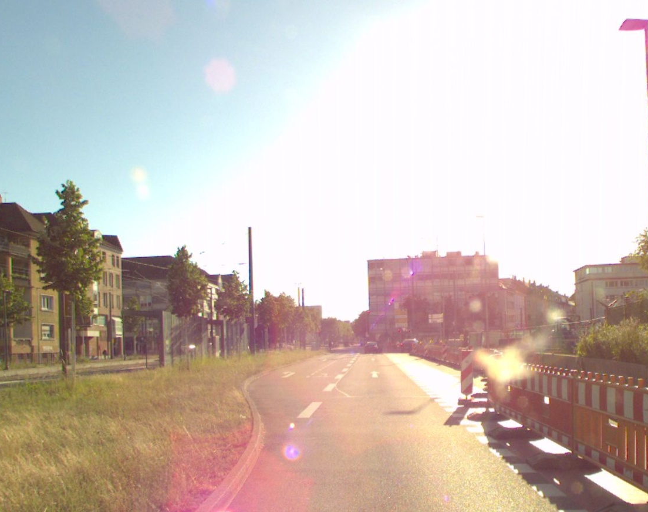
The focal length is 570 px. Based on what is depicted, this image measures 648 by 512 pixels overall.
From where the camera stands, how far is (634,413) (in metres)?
4.84

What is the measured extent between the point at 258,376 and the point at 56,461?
61.5 ft

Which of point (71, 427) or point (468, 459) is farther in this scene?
point (71, 427)

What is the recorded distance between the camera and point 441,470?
250 inches

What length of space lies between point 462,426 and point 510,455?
2.57 metres

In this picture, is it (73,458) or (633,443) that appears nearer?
(633,443)

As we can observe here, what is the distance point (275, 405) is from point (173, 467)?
7.20 meters

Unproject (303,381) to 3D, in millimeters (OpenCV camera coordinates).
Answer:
(-695, 4723, 21152)

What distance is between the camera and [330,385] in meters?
19.6

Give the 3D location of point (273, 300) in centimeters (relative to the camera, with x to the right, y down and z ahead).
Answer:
(-389, 365, 4635)

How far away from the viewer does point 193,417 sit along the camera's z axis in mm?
10331

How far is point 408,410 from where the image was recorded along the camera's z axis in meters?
12.1

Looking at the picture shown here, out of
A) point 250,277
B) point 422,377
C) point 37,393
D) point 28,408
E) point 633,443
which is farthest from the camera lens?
point 250,277

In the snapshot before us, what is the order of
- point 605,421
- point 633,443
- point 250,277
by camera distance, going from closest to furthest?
point 633,443
point 605,421
point 250,277

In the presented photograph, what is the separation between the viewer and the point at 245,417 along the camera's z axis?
34.6 ft

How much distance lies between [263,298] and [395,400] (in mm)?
32153

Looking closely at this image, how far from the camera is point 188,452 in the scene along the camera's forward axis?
7235 millimetres

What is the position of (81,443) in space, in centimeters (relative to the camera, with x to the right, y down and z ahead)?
(-328, 254, 774)

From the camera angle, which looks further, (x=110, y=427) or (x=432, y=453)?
(x=110, y=427)

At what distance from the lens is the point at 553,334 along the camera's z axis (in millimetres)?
46304

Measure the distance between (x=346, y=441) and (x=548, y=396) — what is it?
304cm

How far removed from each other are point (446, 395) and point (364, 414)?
184 inches

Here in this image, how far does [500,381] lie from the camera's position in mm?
10047
